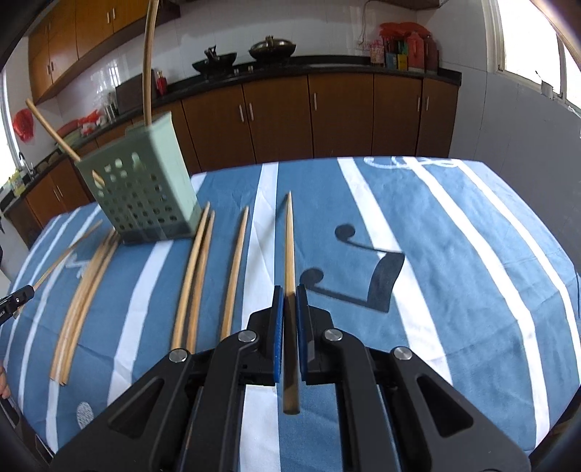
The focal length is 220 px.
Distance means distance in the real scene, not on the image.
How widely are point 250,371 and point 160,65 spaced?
6.999 ft

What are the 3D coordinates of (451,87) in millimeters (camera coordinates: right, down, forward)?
(1179, -1082, 1036)

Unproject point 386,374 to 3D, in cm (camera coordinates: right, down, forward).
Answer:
(3.4, 4.9, 6.3)

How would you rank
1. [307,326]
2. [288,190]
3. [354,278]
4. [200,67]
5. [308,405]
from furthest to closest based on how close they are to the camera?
1. [200,67]
2. [288,190]
3. [354,278]
4. [308,405]
5. [307,326]

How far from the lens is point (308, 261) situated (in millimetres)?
215

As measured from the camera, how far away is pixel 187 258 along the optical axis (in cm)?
23.3

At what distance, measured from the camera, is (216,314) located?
0.592 feet

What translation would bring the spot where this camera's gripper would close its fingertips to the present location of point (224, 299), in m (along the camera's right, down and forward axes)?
(-0.060, 0.021, 0.062)

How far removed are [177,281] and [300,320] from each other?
170 mm

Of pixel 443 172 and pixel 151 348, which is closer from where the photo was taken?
pixel 151 348

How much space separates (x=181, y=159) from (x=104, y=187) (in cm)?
10.6

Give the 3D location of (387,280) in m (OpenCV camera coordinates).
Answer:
(0.089, 0.041, 0.189)

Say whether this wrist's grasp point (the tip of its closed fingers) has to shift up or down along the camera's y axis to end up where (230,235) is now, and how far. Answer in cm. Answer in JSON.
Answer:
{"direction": "up", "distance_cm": 3.7}

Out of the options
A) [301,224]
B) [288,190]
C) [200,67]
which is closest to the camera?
[301,224]

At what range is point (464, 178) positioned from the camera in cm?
31.4

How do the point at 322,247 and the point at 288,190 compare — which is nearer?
the point at 322,247

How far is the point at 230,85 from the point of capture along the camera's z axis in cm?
103.9

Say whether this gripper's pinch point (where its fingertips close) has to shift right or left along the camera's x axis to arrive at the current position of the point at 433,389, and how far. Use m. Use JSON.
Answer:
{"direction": "right", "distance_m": 0.044}

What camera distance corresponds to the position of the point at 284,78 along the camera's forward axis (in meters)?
1.051

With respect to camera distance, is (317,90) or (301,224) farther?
(317,90)

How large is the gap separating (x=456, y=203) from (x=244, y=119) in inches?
49.15

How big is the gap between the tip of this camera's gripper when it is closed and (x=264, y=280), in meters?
0.079

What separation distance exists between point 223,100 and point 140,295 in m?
1.258

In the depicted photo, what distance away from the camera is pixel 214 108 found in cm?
111.9

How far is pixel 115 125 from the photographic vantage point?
1020 millimetres

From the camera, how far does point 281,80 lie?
1054 mm

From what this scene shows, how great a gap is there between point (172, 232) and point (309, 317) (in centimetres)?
22.8
